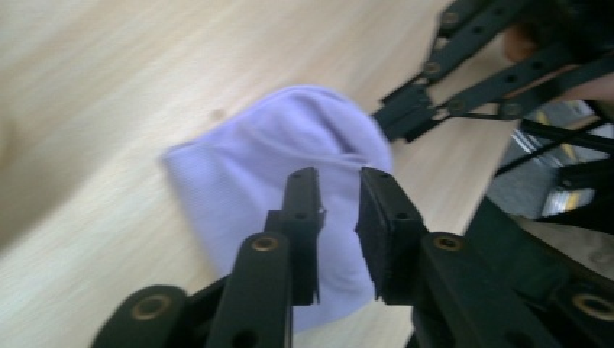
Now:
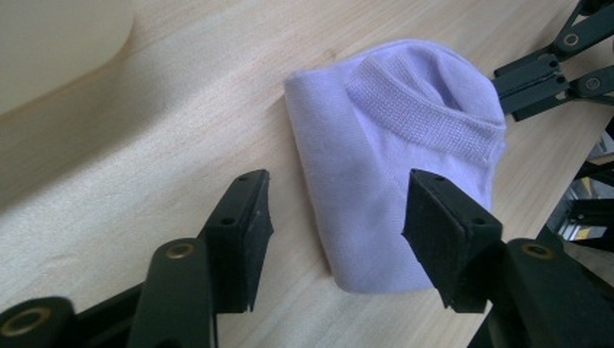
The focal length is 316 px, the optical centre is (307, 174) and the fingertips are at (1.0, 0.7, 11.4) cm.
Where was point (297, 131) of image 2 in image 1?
[183, 200]
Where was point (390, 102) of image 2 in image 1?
[266, 158]
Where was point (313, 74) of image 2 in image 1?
[179, 153]
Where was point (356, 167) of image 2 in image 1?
[239, 226]
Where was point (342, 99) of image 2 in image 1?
[210, 170]
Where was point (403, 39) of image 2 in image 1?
[287, 87]
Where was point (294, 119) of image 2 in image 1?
[178, 191]
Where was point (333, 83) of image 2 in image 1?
[201, 157]
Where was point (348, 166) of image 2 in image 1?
[230, 226]
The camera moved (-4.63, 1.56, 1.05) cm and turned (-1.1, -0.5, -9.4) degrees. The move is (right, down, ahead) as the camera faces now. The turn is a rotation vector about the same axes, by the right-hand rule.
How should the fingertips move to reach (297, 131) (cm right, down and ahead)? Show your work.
Match in image 1: (183, 200)
Lens distortion: small
Without the rotation = (183, 200) rotated by (1.1, 0.5, 9.4) degrees = (184, 174)
Disparity in x = 184 − 297 = -113 px
Pixels from centre = 184 − 307 = -123 px
Depth = (focal length × move right − pixels from centre × move ahead) ÷ disparity = (316 × (-4.63) − (-123) × 1.05) ÷ (-113) = (-1463.08 − (-129.15)) ÷ (-113) = -1333.93 ÷ (-113) = 11.8 cm
Right of the camera = (x − centre x) × depth ÷ focal length = (297 − 307) × 11.8 ÷ 316 = -0.4 cm
Down from the camera = (y − centre y) × depth ÷ focal length = (131 − 174) × 11.8 ÷ 316 = -1.6 cm
Offset = (right, down, depth) − fingertips = (-0.4, -1.6, 11.8) − (1.0, 0.7, 11.4) = (-1.4, -2.3, 0.4) cm
Between the fingers? no
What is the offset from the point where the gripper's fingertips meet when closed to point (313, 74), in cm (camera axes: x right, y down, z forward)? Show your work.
Match in image 1: (179, 153)
Lens distortion: small
Without the rotation = (179, 153) rotated by (1.1, 0.5, 9.4) degrees = (188, 127)
Disparity in x = 188 − 313 = -125 px
Pixels from centre = 188 − 307 = -119 px
Depth = (focal length × move right − pixels from centre × move ahead) ÷ disparity = (316 × (-4.63) − (-119) × 1.05) ÷ (-125) = (-1463.08 − (-124.95)) ÷ (-125) = -1338.13 ÷ (-125) = 10.7 cm
Right of the camera = (x − centre x) × depth ÷ focal length = (313 − 307) × 10.7 ÷ 316 = 0.2 cm
Down from the camera = (y − centre y) × depth ÷ focal length = (74 − 174) × 10.7 ÷ 316 = -3.4 cm
Offset = (right, down, depth) − fingertips = (0.2, -3.4, 10.7) − (1.0, 0.7, 11.4) = (-0.8, -4.1, -0.7) cm
Between the fingers? no
